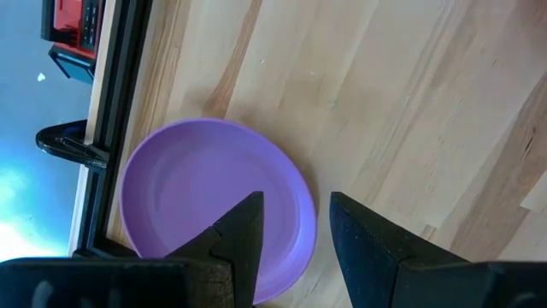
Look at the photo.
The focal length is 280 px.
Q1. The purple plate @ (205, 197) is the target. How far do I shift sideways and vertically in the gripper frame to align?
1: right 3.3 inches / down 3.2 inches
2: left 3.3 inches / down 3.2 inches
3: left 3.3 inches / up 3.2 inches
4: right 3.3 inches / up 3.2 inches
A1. 2: left 3.3 inches / down 3.2 inches

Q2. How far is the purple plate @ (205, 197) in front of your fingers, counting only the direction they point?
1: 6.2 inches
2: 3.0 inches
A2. 1: 6.2 inches

